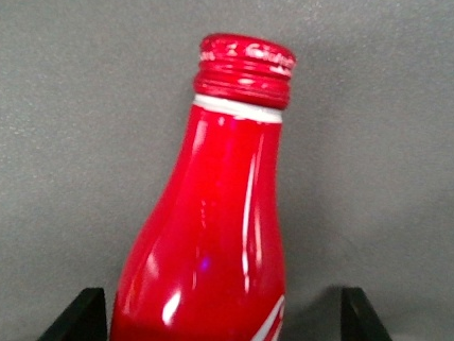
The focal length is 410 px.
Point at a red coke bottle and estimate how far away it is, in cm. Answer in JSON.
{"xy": [202, 273], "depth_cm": 11.2}
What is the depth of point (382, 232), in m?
0.151
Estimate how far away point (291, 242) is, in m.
0.152
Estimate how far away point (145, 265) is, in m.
0.117
